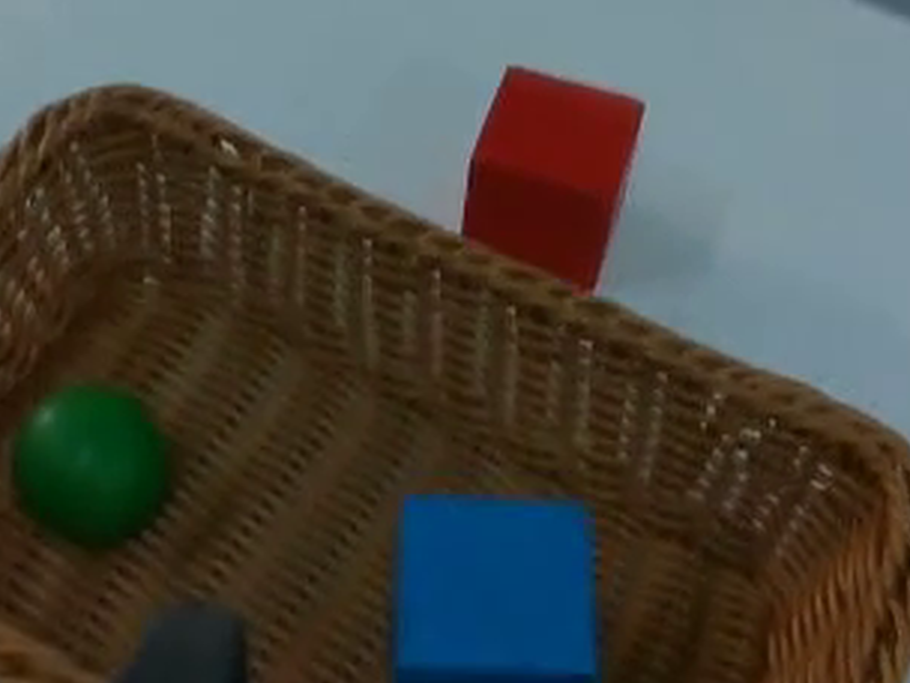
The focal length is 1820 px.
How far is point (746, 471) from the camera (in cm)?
52.9
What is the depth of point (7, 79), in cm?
66.9
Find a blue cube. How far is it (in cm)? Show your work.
Position in the image: (495, 615)
Opposite edges: (396, 629), (597, 629)
Size in the image = 597 - 396 = 201 px
Actual size ≈ 5.1 cm
Depth = focal length * actual size / size in the image = 1820 * 5.1 / 201 = 46.2 cm
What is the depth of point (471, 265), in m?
0.545
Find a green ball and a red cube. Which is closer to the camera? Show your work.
Green ball: pixel (88, 450), depth ≈ 52.1 cm
Red cube: pixel (555, 139), depth ≈ 60.1 cm
Compare the depths: 52.1 < 60.1
Closer: green ball
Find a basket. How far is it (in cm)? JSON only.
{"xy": [336, 360], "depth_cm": 58.5}
